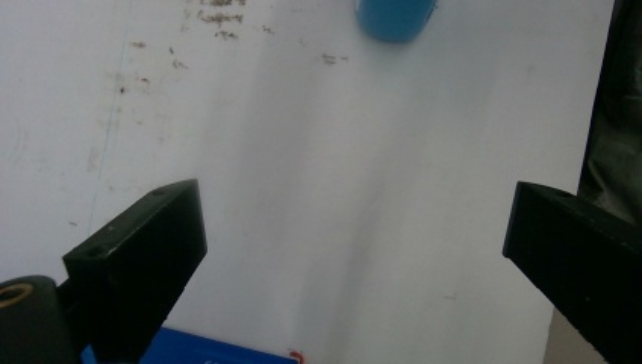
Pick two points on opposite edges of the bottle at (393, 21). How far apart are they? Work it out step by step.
Physical size ≈ 3.8 cm
Endpoints: (359, 21), (426, 21)
Size in the image = 426 - 359 = 67 px
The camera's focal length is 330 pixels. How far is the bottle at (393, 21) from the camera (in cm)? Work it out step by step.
Depth = focal length × physical size / size in the image = 330 × 3.8 / 67 = 18.7 cm
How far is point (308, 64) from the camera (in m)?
0.208
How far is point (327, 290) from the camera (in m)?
0.205
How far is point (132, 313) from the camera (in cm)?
6.7
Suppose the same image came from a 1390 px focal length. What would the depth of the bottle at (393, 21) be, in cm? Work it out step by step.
Depth = focal length × physical size / size in the image = 1390 × 3.8 / 67 = 78.8 cm
